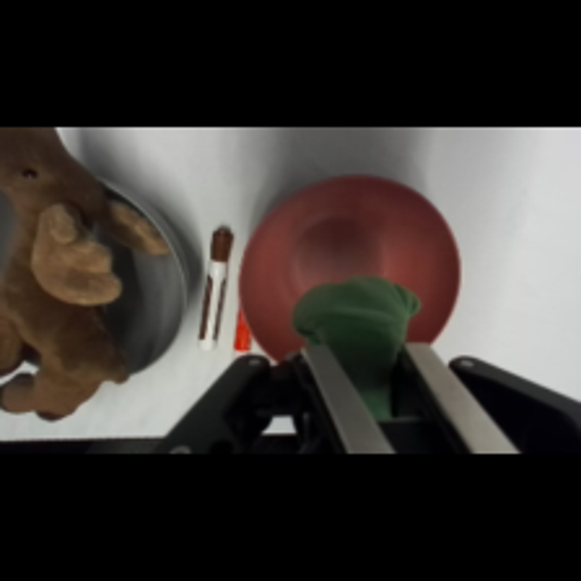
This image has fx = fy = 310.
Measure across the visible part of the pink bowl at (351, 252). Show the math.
Physical size ≈ 16.6 cm
Edges: (243, 275), (457, 252)
Size in pixels = √((457 - 243)² + (275 - 252)²) = 215 px
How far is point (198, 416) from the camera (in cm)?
8.6
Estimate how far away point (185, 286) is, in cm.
24.3
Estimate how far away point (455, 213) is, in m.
0.285
